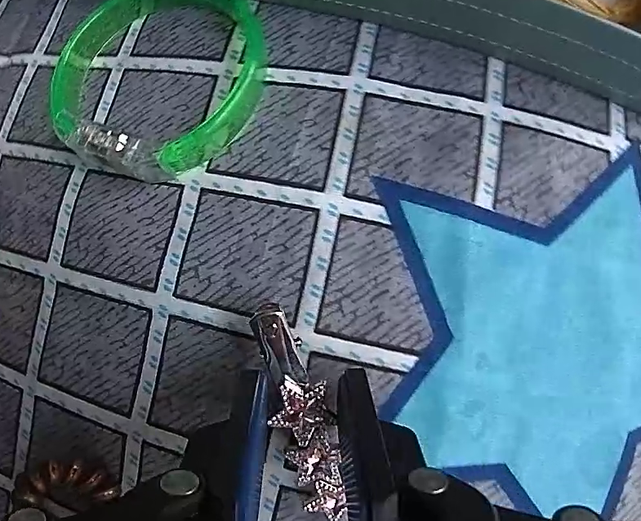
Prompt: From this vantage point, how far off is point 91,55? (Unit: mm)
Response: about 163 mm

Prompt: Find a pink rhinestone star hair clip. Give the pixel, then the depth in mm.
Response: 307,438, 128 mm

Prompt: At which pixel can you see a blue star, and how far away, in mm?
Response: 548,348, 130 mm

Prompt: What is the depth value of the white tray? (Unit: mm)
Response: I can't answer that: there isn't a white tray in the photo.

